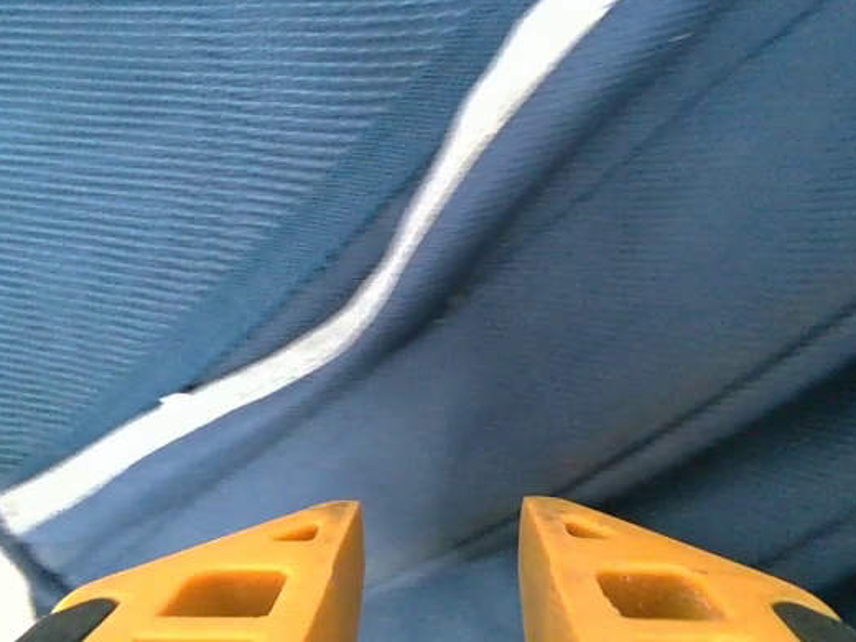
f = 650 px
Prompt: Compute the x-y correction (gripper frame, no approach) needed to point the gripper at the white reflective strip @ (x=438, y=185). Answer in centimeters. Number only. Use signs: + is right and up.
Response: -0.1, 4.4

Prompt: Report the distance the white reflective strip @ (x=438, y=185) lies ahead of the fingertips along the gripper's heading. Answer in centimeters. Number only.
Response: 2.4

